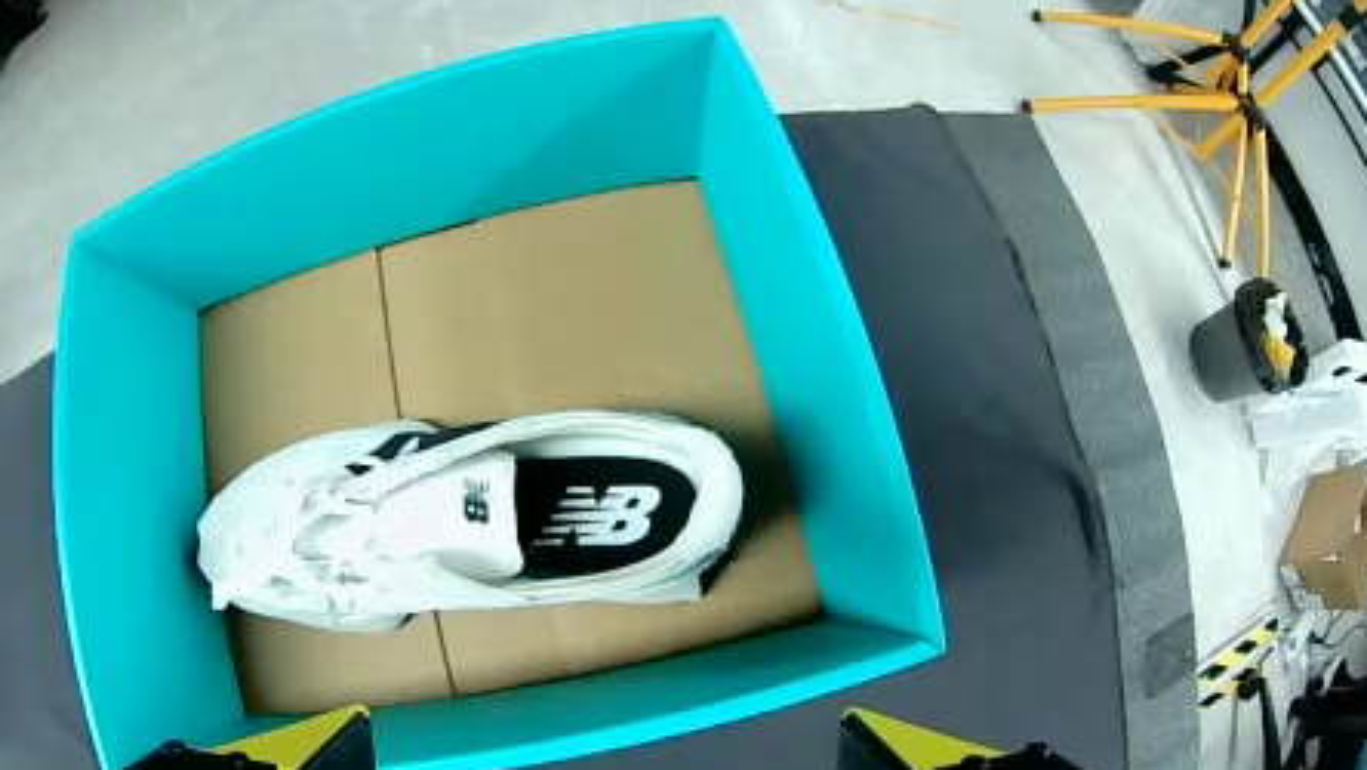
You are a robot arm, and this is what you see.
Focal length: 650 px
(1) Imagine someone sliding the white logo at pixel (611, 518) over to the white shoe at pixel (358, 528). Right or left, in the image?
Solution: left
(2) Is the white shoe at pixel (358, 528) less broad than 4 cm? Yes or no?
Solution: no
